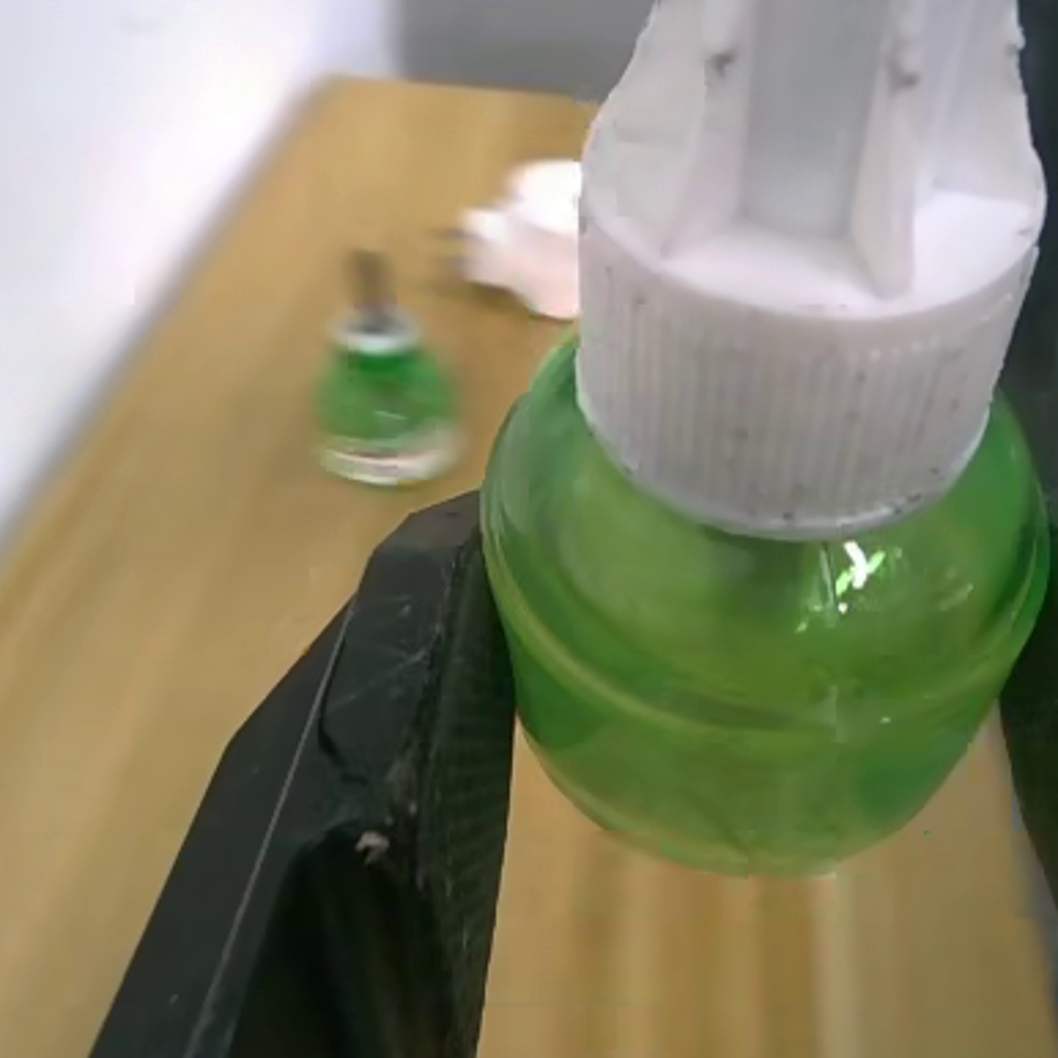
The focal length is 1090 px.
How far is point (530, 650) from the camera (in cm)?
7.4
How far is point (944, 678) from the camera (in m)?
0.071
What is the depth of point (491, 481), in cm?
8.1
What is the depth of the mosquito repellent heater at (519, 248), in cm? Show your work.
True size ≈ 5.6 cm
Edges: (518, 299), (521, 165)
Size in pixels = √((521 - 518)² + (299 - 165)²) = 134 px
Distance = focal length × true size / size in pixels = 1090 × 5.6 / 134 = 45.6 cm
